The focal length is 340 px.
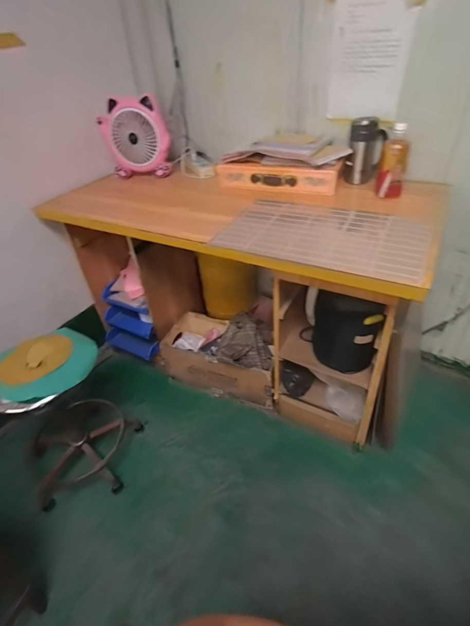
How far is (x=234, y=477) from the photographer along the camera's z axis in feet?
3.567

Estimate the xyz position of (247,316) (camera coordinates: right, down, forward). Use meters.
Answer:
(0.049, 0.015, 1.327)

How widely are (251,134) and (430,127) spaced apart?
56.7cm

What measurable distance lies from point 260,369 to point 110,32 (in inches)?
52.79

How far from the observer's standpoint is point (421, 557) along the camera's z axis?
34.09 inches

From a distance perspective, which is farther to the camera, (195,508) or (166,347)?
(166,347)

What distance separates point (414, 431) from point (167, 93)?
144.1cm

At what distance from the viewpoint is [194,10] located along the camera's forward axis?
1075 millimetres

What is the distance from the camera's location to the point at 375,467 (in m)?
1.023

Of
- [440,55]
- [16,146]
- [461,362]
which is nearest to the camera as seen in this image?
[440,55]

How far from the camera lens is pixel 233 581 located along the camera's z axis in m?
0.908

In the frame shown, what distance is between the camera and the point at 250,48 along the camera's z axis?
1082 millimetres

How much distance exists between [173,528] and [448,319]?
111.7cm

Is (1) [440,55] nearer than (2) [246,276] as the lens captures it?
Yes

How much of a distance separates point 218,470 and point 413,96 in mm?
1244

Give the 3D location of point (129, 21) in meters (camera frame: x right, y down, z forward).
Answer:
(-0.376, -1.045, 1.230)

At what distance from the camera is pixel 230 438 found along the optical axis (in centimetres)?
120.0

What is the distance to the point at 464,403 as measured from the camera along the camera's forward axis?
1143 millimetres

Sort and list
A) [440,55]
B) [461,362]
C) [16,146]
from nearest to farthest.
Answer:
[440,55] < [16,146] < [461,362]

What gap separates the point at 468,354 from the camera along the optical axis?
48.89 inches

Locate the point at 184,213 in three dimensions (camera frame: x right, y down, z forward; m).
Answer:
(-0.158, -0.312, 1.072)

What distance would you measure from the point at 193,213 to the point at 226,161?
20.1 cm

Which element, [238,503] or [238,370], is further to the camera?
[238,370]
